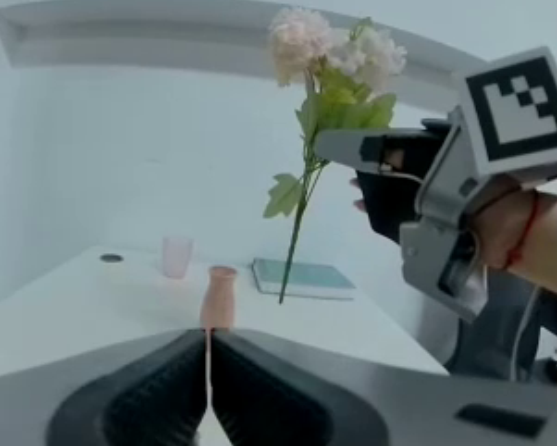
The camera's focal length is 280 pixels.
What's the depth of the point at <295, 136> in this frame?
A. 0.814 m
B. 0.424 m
A.
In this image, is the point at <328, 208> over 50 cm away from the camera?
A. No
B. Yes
B.
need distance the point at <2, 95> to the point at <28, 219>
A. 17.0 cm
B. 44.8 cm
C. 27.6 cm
B.
